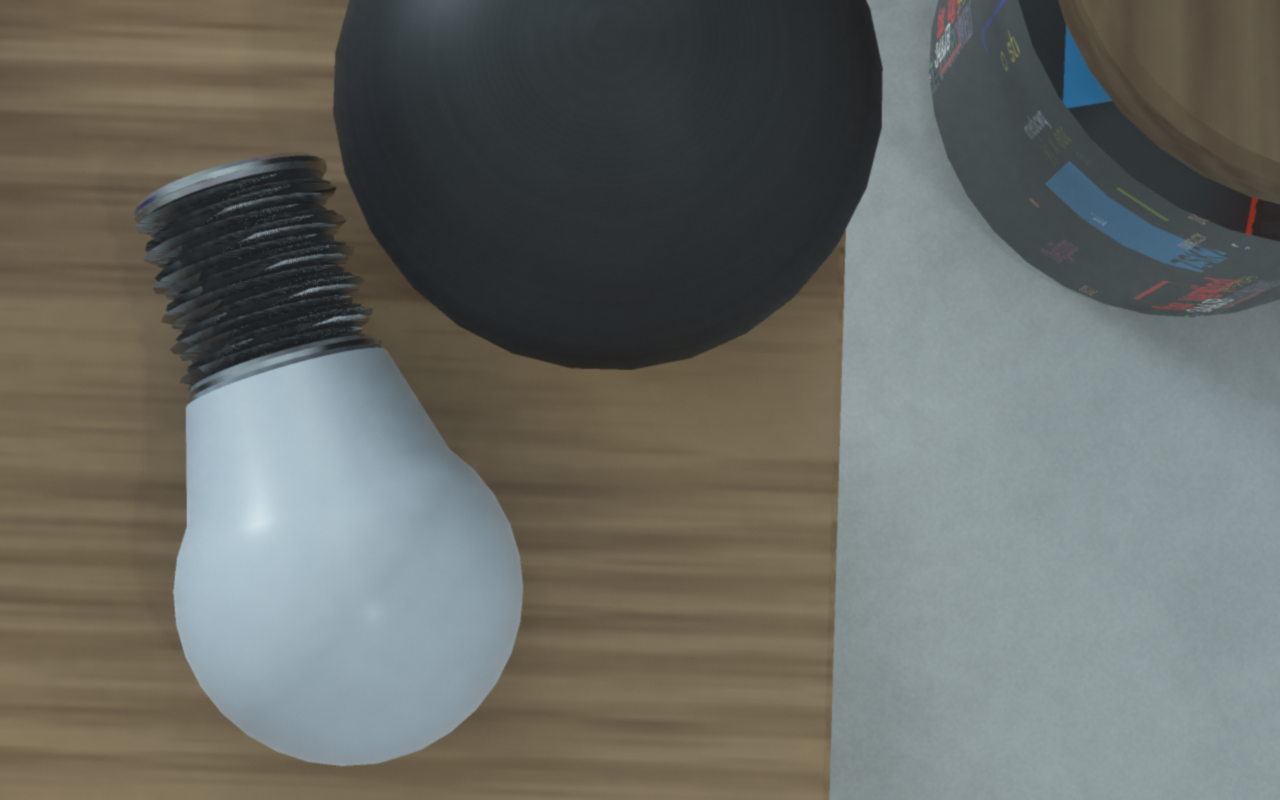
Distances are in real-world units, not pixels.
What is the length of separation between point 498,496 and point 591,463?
0.01 m

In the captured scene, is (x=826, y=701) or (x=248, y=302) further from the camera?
(x=826, y=701)

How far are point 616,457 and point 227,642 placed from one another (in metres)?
0.06

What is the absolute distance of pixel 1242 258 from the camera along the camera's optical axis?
0.34 m

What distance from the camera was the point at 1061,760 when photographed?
403mm

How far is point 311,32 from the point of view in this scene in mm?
329

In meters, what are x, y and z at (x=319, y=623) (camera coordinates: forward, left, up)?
(0.280, 0.037, -0.026)

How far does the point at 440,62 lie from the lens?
0.876ft

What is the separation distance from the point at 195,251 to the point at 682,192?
67 mm

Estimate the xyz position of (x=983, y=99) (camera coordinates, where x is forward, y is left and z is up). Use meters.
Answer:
(0.364, -0.052, 0.045)

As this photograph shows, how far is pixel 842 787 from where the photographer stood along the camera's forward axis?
402 mm

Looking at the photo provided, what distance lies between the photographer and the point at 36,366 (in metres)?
0.33

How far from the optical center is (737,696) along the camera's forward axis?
12.69 inches

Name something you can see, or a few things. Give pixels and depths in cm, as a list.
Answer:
- ball [608,162]: 26.4 cm

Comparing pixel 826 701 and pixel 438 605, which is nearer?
pixel 438 605

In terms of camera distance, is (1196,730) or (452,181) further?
(1196,730)

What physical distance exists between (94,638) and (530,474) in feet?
0.20

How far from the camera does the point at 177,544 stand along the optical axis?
323mm
